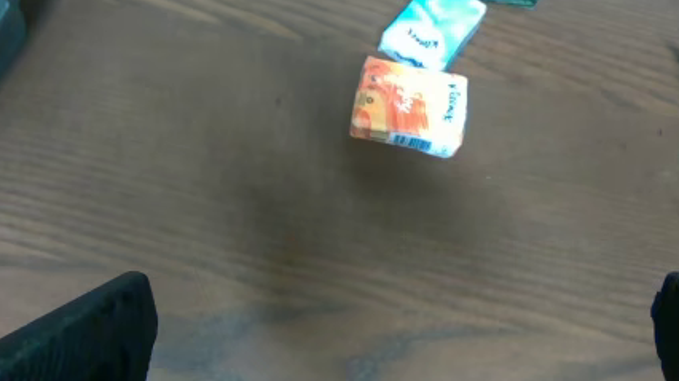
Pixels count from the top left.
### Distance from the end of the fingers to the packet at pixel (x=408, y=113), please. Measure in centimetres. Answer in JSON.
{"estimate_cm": 25.0}

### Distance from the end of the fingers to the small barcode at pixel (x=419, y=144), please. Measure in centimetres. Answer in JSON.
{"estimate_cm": 25.3}

